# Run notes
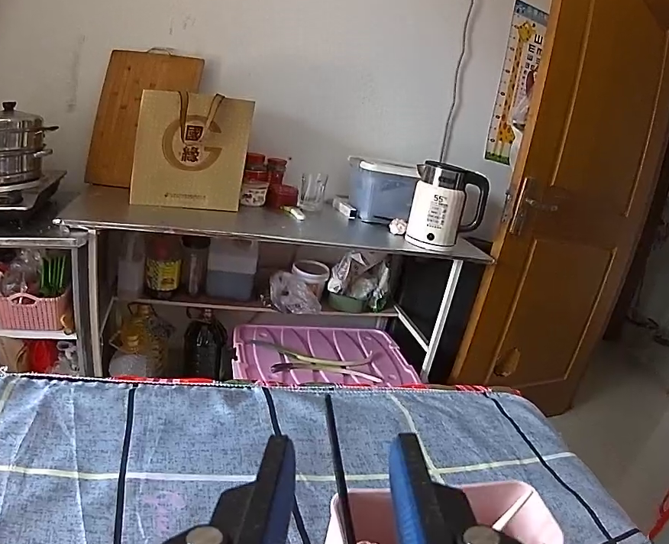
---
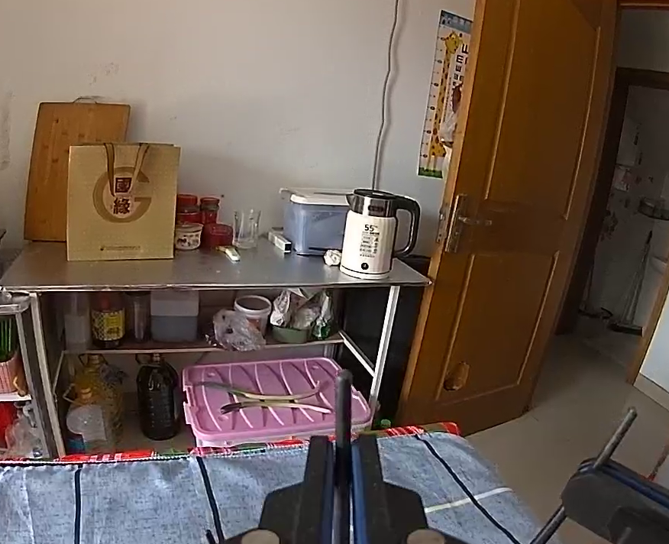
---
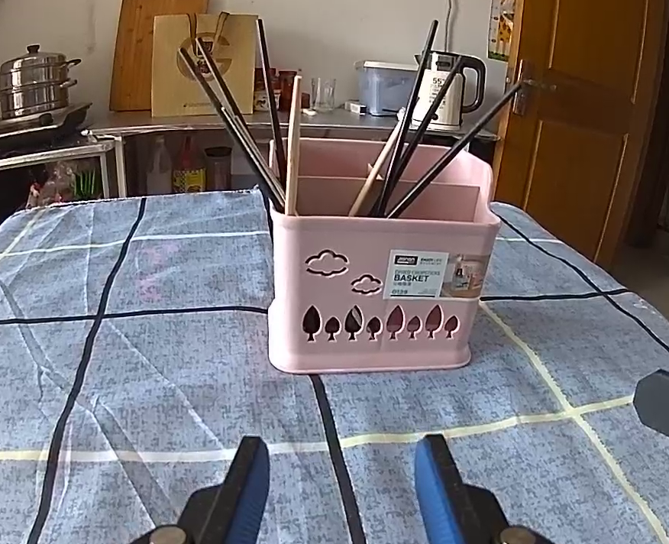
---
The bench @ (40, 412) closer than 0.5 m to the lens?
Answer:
yes
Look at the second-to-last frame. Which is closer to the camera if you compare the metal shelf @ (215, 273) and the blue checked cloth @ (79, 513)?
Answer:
the blue checked cloth
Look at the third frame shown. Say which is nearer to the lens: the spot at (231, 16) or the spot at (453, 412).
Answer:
the spot at (453, 412)
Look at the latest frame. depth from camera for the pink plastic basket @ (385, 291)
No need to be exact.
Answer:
0.3 m
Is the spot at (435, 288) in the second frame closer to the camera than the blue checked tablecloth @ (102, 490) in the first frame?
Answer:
no
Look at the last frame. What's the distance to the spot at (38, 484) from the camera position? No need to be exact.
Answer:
0.2 m
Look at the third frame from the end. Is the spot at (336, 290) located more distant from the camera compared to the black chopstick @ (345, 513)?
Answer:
yes
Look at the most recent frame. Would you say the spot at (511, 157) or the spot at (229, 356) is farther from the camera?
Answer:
the spot at (511, 157)
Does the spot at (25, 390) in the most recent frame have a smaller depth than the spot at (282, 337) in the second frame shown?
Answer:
yes
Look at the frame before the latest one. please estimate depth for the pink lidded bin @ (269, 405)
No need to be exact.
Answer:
1.3 m
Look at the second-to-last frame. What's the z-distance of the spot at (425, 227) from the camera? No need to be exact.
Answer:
1.7 m
